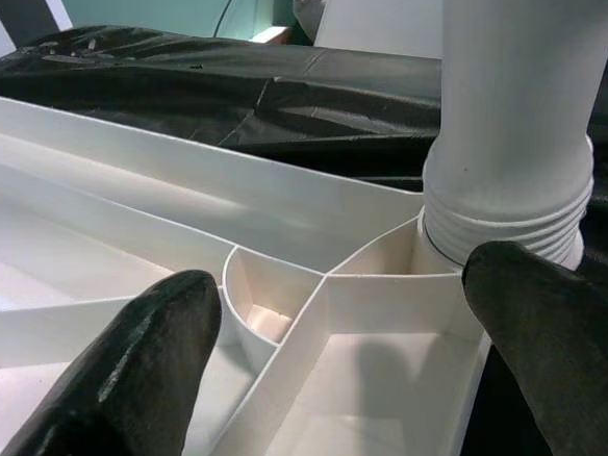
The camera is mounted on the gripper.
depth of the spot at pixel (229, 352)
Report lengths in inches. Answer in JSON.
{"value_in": 6.3}

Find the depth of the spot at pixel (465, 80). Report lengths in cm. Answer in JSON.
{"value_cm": 10.8}

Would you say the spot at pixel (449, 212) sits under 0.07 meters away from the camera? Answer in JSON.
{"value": false}

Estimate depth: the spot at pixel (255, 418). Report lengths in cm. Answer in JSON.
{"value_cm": 12.4}

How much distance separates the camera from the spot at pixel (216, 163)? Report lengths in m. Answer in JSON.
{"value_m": 0.237}

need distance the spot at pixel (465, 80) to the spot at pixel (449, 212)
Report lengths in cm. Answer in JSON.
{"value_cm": 4.0}

